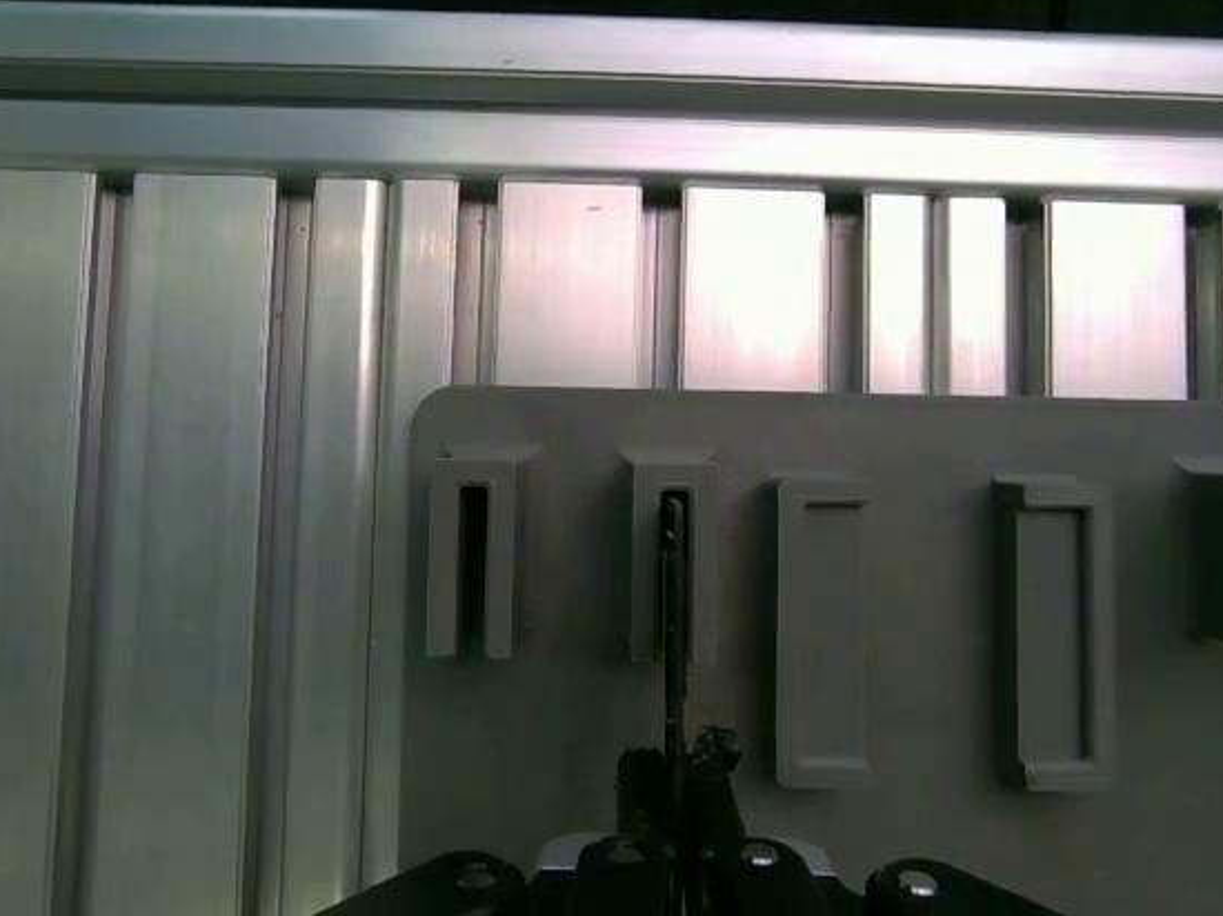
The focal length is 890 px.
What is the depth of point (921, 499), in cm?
18.1
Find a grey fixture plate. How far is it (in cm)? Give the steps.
Pixel: (959, 614)
Endpoints: (853, 876), (864, 396)
Size in the image = √((864 − 853)² + (876 − 396)²) = 480 px
Actual size ≈ 9.8 cm
Distance from the camera = focal length × actual size ÷ size in the image = 890 × 9.8 ÷ 480 = 18.2 cm
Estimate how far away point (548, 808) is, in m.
0.177
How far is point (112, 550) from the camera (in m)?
0.184
